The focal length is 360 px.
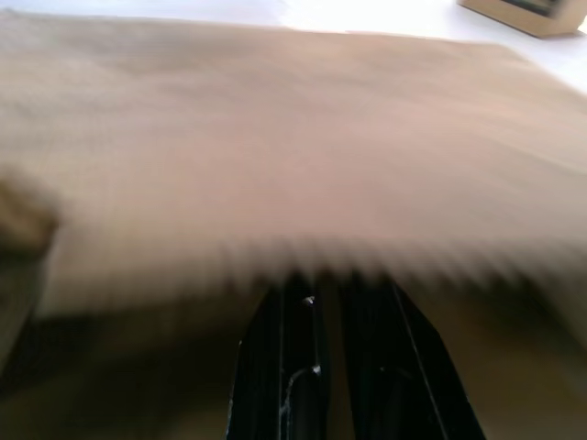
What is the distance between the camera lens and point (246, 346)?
2.67 inches

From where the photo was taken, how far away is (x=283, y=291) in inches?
2.83

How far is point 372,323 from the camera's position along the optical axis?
69 millimetres

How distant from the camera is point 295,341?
2.55 inches

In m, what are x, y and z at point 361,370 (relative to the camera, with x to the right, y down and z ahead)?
(0.013, 0.027, 0.065)

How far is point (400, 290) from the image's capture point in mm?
74

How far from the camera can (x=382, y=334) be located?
6.8 cm

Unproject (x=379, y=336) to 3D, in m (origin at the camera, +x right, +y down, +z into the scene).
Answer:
(0.017, 0.022, 0.068)

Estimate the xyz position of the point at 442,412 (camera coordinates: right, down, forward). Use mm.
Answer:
(24, 30, 57)

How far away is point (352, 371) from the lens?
0.216 feet

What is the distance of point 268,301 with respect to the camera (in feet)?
0.239

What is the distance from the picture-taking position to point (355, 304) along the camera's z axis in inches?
2.76
